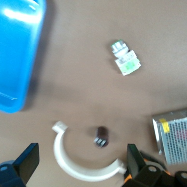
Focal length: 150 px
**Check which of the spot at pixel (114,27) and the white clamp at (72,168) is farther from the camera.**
the white clamp at (72,168)

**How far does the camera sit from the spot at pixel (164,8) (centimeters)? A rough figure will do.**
approx. 27 cm

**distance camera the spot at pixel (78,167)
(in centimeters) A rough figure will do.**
approx. 38 cm

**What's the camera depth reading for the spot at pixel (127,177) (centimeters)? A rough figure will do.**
approx. 34 cm

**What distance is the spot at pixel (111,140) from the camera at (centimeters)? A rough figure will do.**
approx. 36 cm

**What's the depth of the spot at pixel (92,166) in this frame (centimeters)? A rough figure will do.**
approx. 38 cm

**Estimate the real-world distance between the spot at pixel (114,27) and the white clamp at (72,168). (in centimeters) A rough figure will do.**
approx. 34 cm

